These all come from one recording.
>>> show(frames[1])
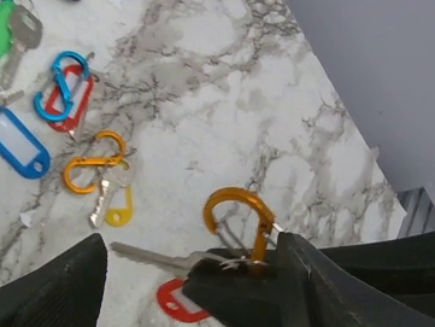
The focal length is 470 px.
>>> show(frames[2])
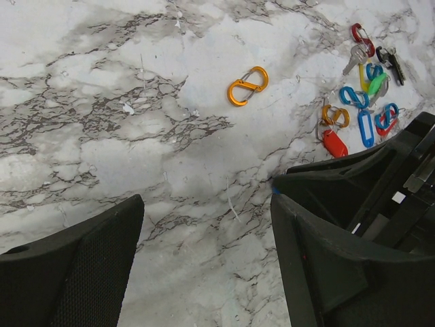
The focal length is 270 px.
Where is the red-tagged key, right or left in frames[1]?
left
